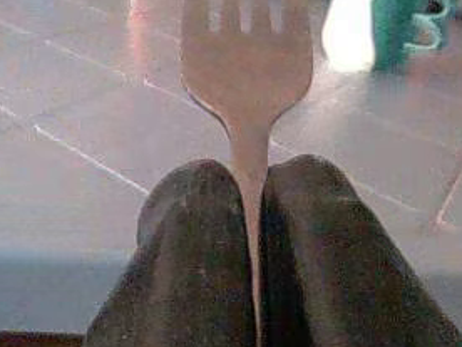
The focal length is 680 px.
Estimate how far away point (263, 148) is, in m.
0.11
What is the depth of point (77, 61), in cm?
50.9
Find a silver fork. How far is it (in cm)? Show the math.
Location: (248, 76)
Edge pixels: (186, 86), (308, 86)
Apparent size = 308 - 186 = 122 px
Real size ≈ 2.2 cm
Depth = focal length × real size / apparent size = 680 × 2.2 / 122 = 12.3 cm
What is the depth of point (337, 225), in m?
0.08
